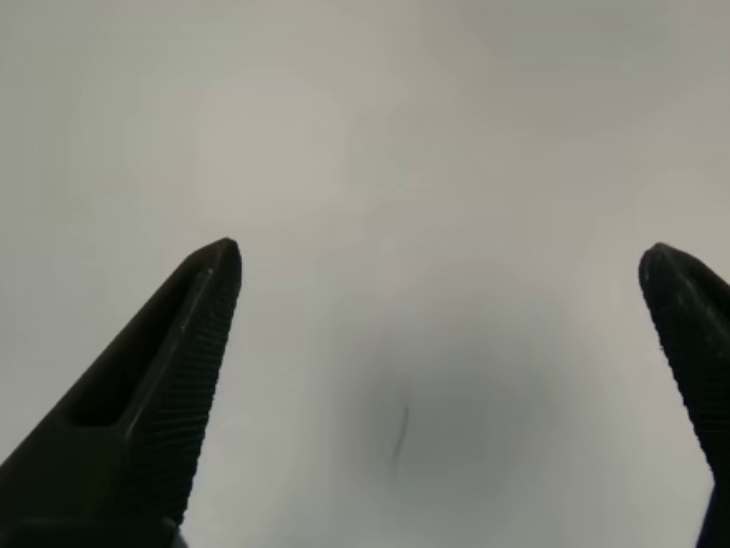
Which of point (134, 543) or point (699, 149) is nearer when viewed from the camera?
point (134, 543)

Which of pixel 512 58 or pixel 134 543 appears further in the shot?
pixel 512 58

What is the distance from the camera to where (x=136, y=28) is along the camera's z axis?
285 mm

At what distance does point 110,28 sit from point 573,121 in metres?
0.254

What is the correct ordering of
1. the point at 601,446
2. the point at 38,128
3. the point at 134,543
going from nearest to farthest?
the point at 134,543, the point at 38,128, the point at 601,446

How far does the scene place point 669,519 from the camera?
312 millimetres

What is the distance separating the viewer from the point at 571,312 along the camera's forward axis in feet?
0.995

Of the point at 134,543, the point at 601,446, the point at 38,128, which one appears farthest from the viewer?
the point at 601,446

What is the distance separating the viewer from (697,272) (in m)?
0.099

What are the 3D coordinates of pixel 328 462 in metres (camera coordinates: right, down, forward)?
(-0.020, 0.105, 0.298)

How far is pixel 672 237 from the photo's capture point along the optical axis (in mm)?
304

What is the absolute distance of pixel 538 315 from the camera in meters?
0.302

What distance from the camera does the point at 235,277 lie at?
0.397 ft

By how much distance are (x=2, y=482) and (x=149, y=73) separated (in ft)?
0.859

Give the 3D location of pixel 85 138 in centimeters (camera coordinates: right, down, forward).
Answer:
(-14.4, -7.0, 28.6)

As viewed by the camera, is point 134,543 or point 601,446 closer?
point 134,543

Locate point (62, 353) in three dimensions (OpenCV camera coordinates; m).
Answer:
(-0.158, 0.042, 0.289)

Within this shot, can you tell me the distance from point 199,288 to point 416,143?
215 mm

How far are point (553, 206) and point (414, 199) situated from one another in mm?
81

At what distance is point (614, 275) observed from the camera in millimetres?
304

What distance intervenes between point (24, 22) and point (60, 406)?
282 mm

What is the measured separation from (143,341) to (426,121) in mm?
235

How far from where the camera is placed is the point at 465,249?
0.979ft
